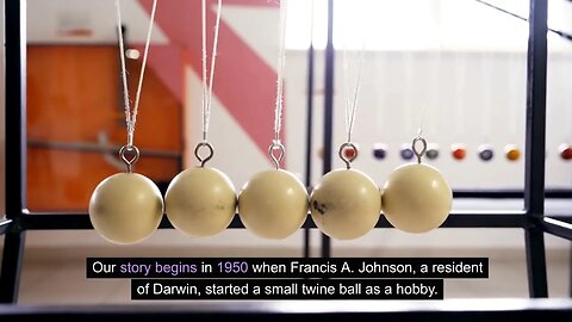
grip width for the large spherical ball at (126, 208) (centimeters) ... 6.0
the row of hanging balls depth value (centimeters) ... 65.2
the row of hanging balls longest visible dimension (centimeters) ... 29.5
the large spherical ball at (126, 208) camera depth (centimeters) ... 64.3
